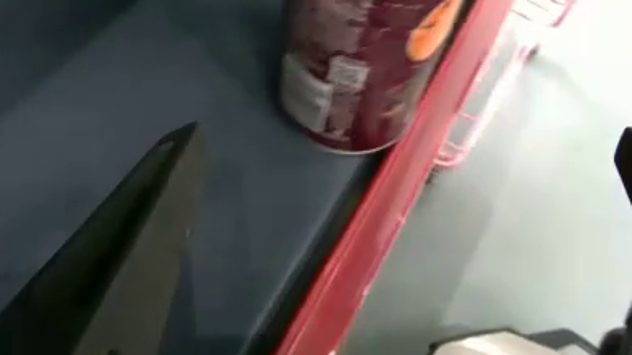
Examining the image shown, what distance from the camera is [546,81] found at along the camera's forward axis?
5.219 feet

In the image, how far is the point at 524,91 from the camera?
1560 millimetres

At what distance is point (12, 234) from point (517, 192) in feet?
4.37

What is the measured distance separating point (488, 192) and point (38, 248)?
49.87 inches

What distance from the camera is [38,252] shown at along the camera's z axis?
0.698 ft

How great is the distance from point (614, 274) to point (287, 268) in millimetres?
1358

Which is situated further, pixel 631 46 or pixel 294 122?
pixel 631 46

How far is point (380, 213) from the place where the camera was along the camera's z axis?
244 millimetres

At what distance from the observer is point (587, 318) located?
1.24 metres

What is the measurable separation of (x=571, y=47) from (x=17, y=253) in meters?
1.80

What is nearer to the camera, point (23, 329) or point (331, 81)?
point (23, 329)

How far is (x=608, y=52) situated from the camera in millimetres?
1673

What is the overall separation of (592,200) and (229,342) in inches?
56.85

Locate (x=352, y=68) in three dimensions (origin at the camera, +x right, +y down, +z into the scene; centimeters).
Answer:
(1.4, -4.1, 19.8)

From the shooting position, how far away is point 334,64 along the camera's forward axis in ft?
0.65

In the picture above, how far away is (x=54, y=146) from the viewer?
23.4 centimetres

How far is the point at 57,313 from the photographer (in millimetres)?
78

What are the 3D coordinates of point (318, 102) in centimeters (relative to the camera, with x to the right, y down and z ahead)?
(0.2, -3.1, 22.1)

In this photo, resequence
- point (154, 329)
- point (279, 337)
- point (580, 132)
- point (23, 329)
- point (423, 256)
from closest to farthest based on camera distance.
point (23, 329), point (154, 329), point (279, 337), point (423, 256), point (580, 132)

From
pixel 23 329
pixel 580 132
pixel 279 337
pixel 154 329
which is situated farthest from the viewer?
pixel 580 132

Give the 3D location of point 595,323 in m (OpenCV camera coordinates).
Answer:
(0.685, 0.359, 1.230)

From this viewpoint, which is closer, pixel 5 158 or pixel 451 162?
pixel 5 158

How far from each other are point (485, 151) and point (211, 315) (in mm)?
1315
